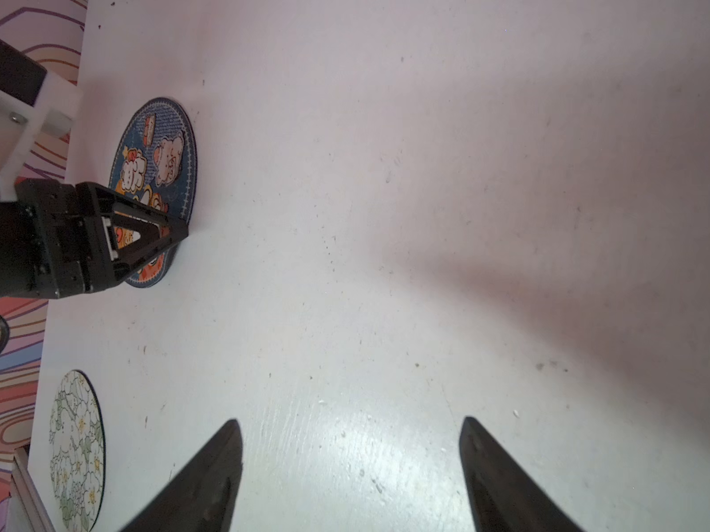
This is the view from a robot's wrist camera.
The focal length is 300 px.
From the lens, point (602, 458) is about 4.5 in away.
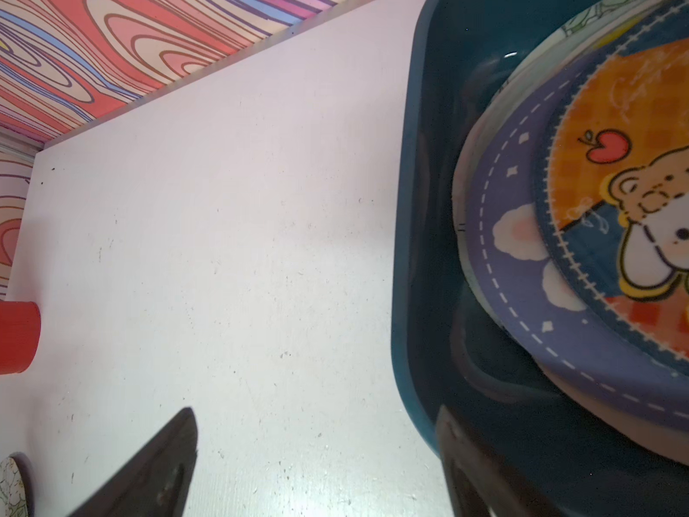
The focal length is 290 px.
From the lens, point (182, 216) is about 12.7 in away.
